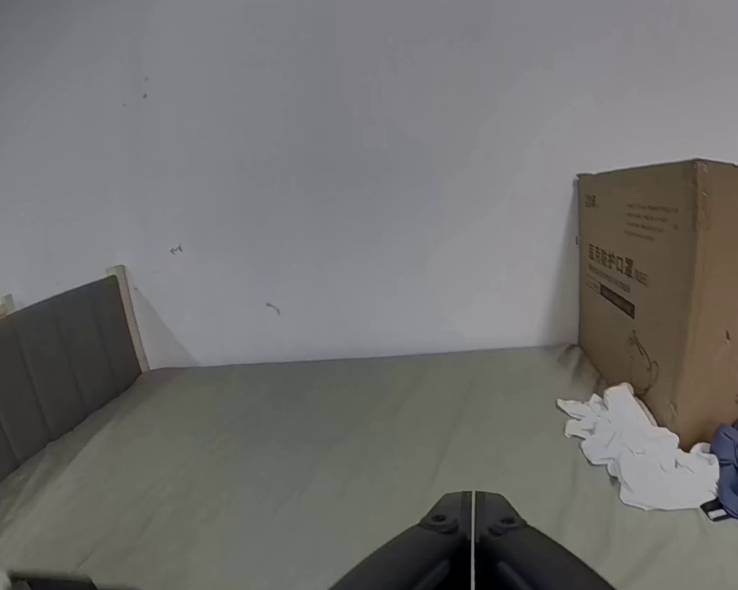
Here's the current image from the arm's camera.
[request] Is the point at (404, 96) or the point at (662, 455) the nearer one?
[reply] The point at (662, 455)
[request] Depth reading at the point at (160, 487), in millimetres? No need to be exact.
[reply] 674 mm
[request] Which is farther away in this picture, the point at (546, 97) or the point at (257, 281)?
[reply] The point at (257, 281)
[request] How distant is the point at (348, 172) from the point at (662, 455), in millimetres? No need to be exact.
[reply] 1025 mm
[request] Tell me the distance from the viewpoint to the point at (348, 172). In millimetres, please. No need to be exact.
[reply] 1133 mm
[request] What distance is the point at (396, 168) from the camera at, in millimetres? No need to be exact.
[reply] 1103 mm
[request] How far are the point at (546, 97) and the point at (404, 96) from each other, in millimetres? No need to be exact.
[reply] 393 mm
